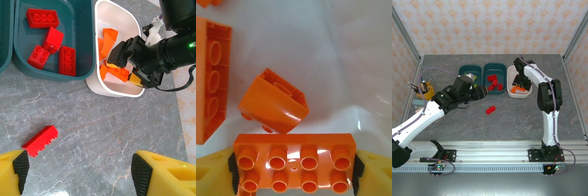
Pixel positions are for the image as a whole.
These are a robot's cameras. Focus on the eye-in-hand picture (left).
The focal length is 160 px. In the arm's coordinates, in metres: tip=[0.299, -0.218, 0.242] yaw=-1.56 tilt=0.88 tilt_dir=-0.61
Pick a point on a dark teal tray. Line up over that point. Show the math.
Dark teal tray: at (80, 24)
Spot straight below the gripper: (5, 143)
Gap right in the image: about 0.139 m
Gap up in the image: about 0.278 m
Image right, in the arm's axes = (cos(yaw), sin(yaw)) = (cos(-1.56), sin(-1.56)) = (0.011, -1.000)
Image up, in the arm's axes = (-sin(yaw), cos(yaw)) = (1.000, 0.011)
Move = gap right * image right + gap up * image up = 0.139 * (0.011, -1.000) + 0.278 * (1.000, 0.011) = (0.280, -0.136) m
Goal = tip + move = (0.299, -0.218) + (0.280, -0.136) = (0.579, -0.354) m
Distance to move = sqrt(0.280^2 + (-0.136)^2) = 0.311 m
Lined up already (within 0.02 m)? 0.311 >= 0.02, so no
